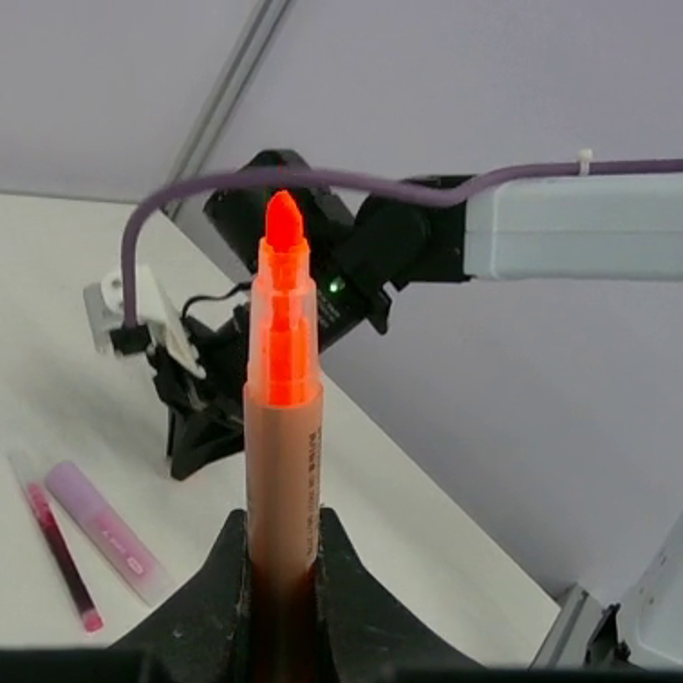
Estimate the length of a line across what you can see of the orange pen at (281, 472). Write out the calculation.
True size ≈ 1.1 cm
Opposite edges: (248, 472), (318, 472)
Size in pixels = 318 - 248 = 70 px
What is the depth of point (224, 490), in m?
0.592
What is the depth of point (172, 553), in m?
0.508
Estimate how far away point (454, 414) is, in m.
0.858
